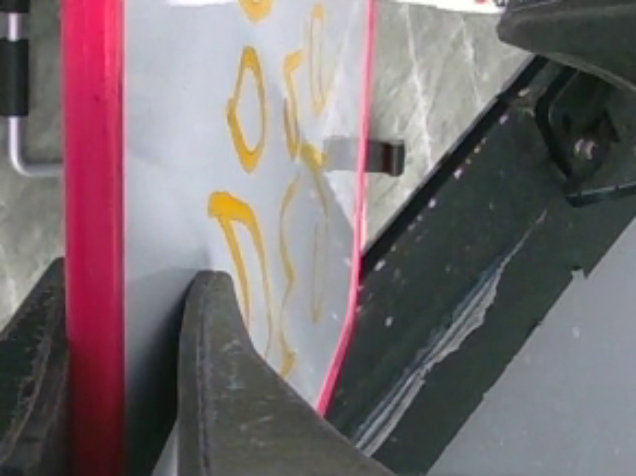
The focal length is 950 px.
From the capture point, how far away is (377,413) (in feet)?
1.530

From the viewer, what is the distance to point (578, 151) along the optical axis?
0.508m

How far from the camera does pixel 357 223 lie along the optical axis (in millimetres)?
383

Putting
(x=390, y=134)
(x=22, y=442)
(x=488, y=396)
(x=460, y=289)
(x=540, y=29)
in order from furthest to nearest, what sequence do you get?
(x=488, y=396) > (x=460, y=289) > (x=390, y=134) > (x=540, y=29) > (x=22, y=442)

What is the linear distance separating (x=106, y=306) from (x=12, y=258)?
24.0cm

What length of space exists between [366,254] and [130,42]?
0.349m

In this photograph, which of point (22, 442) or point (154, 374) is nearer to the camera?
point (22, 442)

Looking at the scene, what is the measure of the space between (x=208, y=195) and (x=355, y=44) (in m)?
0.192

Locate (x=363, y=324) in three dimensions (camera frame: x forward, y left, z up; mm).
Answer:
(449, -20, -40)

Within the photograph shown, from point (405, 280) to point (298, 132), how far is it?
238mm

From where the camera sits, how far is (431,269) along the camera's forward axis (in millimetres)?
469

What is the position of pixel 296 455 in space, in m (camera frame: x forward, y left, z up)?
(0.080, 0.002, -0.018)

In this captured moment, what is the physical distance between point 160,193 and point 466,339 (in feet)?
1.290

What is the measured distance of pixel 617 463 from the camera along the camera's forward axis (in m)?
0.623

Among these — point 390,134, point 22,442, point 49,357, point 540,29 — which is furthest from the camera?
point 390,134

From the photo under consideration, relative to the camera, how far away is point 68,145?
100 mm

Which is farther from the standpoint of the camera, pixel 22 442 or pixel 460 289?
pixel 460 289

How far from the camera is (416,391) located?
480 millimetres

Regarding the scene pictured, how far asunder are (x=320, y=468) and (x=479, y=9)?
200 mm

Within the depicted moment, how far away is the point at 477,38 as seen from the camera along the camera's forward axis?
0.457 m

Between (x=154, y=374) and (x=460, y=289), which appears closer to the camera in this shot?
(x=154, y=374)

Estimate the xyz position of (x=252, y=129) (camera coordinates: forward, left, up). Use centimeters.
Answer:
(17.8, 1.3, 2.0)

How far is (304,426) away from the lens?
0.290ft
